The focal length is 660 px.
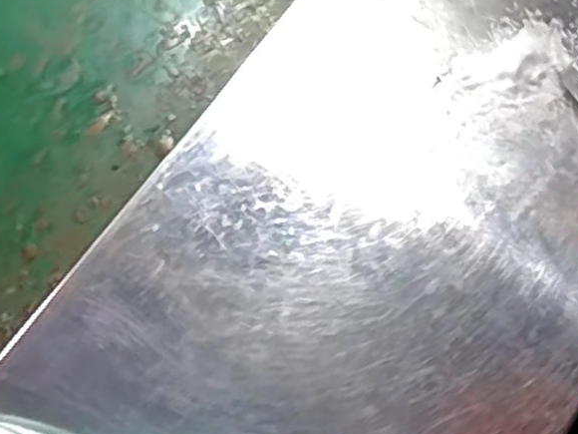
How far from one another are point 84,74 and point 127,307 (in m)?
0.14

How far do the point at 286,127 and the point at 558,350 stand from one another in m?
0.18

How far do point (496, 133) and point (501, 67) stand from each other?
3.5 centimetres

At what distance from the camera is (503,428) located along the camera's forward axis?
30.0 centimetres

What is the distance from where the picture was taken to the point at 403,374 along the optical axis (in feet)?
1.03

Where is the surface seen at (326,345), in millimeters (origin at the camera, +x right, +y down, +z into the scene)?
(19, 61, 322)

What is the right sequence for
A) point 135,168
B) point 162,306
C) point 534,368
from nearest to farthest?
1. point 534,368
2. point 162,306
3. point 135,168

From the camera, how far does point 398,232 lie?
326 mm

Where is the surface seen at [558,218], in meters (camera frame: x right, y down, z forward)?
(0.134, 0.002, 0.312)

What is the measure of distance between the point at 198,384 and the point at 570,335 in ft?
0.58

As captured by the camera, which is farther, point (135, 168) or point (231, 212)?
point (135, 168)

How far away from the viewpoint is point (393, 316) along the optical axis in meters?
0.32

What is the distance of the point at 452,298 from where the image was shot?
0.32 m

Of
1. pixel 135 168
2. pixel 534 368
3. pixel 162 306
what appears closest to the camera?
pixel 534 368

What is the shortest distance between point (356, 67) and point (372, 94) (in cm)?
1.7

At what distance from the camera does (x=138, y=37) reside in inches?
15.81

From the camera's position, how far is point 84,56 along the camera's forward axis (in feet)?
1.33

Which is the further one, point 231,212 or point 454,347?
point 231,212

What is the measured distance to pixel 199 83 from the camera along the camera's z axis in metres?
0.39

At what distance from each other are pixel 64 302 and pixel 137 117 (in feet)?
0.35

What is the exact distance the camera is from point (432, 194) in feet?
1.07

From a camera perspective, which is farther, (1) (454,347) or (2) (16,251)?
(2) (16,251)

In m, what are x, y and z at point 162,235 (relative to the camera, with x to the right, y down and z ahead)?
(-0.057, 0.009, 0.346)
